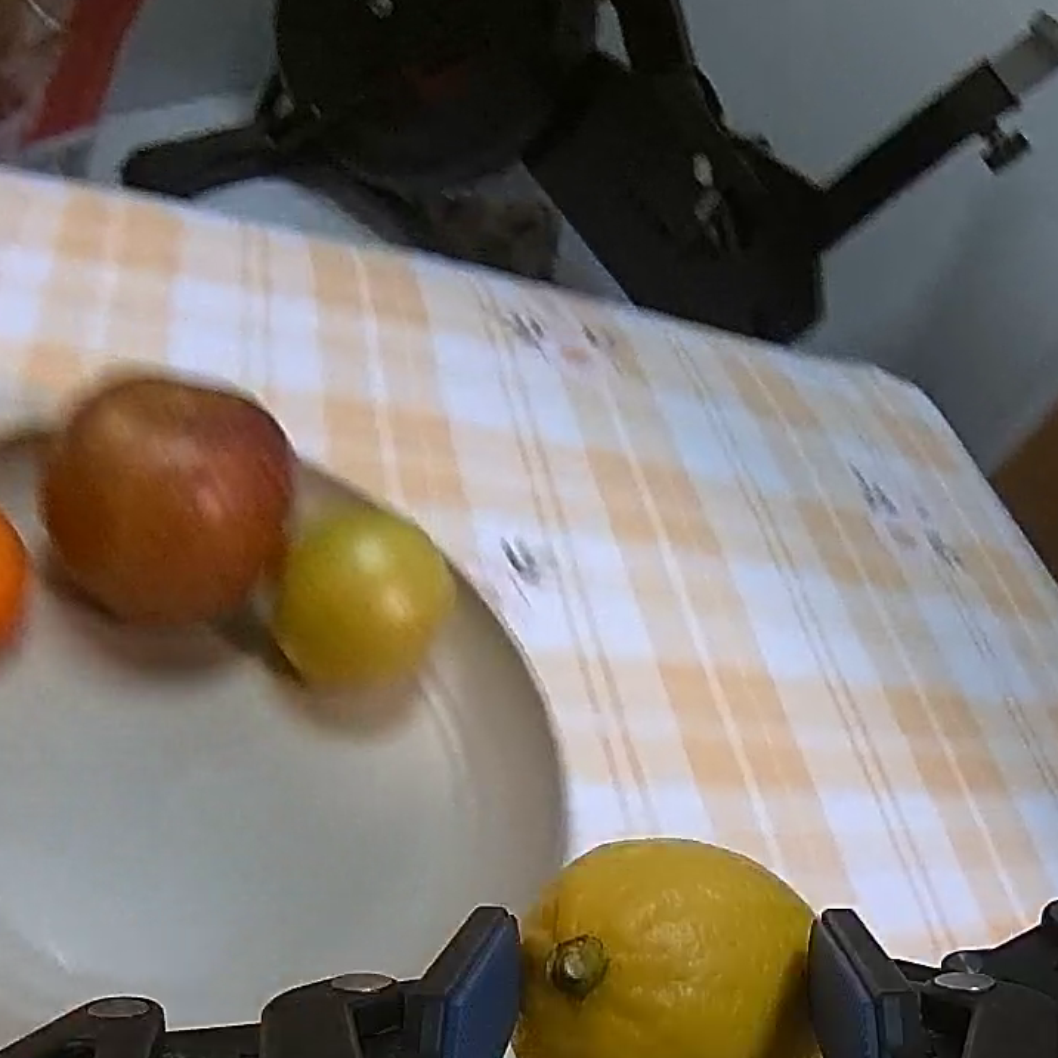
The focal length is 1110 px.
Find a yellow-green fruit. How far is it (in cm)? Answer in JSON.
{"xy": [365, 584], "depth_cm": 26.2}
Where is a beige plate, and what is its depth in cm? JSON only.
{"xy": [110, 810], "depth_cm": 23.1}
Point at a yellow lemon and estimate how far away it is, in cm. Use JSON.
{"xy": [661, 1017], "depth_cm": 14.4}
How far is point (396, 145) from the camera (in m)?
1.268
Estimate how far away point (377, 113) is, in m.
1.246
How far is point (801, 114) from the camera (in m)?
1.308
